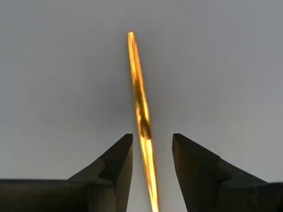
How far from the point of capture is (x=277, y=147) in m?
0.145

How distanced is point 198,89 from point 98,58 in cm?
6.5

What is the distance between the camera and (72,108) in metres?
0.116

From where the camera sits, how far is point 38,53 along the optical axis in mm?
104

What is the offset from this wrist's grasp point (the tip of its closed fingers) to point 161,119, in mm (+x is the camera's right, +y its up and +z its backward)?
(7, 12, -16)

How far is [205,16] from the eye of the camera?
11.1 cm

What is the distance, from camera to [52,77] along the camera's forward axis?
109mm

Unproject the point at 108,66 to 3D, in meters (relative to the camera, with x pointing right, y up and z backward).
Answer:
(-0.020, 0.023, -0.112)

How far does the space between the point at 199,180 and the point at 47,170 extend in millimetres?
101

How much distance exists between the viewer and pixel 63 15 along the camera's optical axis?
10.1 centimetres

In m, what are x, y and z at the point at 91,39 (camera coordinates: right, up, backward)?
(-0.028, 0.038, -0.106)

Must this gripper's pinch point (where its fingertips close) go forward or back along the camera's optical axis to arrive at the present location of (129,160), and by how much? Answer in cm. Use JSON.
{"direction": "back", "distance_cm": 2.7}

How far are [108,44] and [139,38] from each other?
0.058 ft

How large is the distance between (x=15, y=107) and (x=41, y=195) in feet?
0.316

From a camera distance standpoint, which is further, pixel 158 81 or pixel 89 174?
pixel 158 81

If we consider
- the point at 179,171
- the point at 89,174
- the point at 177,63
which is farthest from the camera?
the point at 177,63

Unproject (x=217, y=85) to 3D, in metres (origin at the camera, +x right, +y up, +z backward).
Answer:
(0.049, 0.013, -0.124)

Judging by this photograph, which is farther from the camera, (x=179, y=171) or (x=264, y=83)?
(x=264, y=83)

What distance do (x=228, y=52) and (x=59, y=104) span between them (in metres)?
0.108

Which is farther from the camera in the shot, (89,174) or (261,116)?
(261,116)

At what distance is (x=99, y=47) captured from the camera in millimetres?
108

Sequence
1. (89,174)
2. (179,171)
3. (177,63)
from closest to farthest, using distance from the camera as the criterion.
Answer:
(89,174), (179,171), (177,63)

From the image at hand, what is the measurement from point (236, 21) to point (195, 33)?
0.026 m

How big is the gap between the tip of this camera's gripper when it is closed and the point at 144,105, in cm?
2.2

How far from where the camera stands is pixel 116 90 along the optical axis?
4.58 inches

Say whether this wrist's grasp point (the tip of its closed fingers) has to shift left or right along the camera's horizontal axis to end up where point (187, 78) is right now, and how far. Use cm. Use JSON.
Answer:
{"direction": "right", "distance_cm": 2.3}

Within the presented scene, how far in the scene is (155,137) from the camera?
0.423 feet
